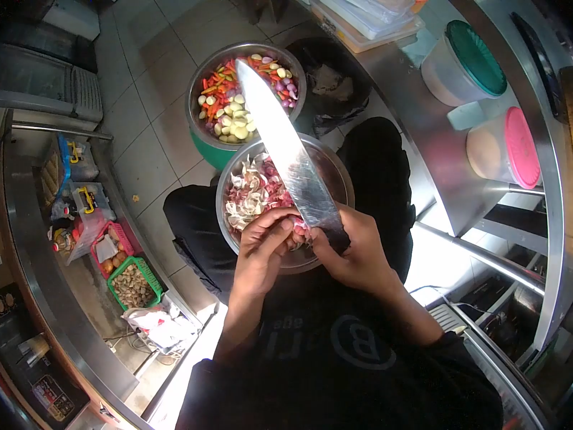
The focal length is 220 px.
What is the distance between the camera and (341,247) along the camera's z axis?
298mm

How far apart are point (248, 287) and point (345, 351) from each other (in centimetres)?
16.2

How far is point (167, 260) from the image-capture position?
117.8 cm

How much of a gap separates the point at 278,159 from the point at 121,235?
1.086 meters

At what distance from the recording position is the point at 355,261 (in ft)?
0.843

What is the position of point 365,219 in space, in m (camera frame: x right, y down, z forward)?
(0.097, 0.005, 0.256)

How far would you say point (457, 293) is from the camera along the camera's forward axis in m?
1.066

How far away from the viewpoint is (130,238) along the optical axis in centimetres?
93.1

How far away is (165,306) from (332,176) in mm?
1022

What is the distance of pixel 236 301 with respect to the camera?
31.4cm

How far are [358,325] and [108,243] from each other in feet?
3.852

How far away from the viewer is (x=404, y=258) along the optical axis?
0.418 metres

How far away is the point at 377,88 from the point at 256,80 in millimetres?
640

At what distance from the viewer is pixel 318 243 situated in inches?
10.84

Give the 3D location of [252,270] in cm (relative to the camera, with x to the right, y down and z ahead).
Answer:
(-4.6, 7.6, 29.2)

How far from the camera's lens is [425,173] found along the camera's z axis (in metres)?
0.635

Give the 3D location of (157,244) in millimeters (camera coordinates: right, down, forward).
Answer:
(-780, 177, 1156)
